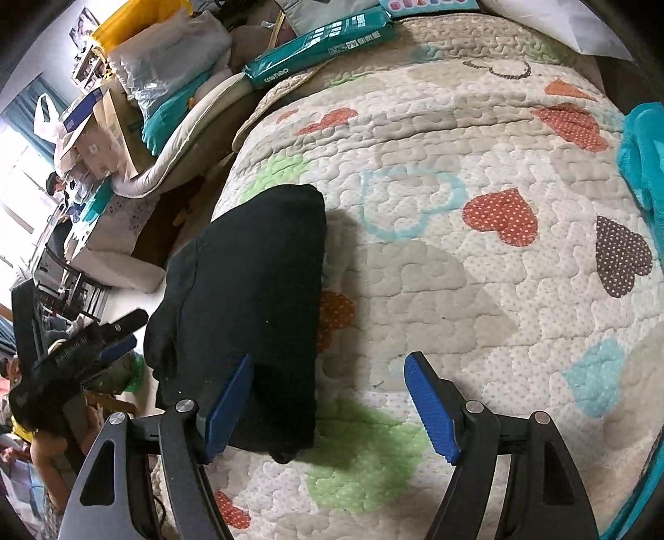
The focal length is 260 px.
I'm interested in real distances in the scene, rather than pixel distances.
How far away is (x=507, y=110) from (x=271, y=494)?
0.424 m

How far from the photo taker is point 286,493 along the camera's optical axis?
13.9 centimetres

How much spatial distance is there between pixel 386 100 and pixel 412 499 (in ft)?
1.380

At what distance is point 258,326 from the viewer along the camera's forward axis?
0.480 ft

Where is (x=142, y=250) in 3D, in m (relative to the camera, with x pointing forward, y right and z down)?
(0.980, -0.893, -0.172)

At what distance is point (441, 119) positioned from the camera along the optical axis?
8.45 inches

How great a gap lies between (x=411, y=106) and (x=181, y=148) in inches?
20.55

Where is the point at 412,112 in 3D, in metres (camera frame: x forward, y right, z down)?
(0.226, 0.094, -0.194)

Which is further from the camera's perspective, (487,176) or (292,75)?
(292,75)

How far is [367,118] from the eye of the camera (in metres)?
0.249

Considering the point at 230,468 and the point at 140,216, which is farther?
the point at 140,216

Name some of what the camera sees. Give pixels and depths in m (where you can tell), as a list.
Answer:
- pants (249, 283): 0.158 m
- teal box (320, 46)
- teal cloth (643, 158)

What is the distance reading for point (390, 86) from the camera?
0.951ft

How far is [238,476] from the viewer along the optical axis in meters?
0.159

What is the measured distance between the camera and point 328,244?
0.225 meters

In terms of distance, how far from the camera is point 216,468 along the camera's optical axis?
0.556 feet

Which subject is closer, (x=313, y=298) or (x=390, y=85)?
(x=313, y=298)

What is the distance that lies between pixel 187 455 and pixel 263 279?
0.119 metres
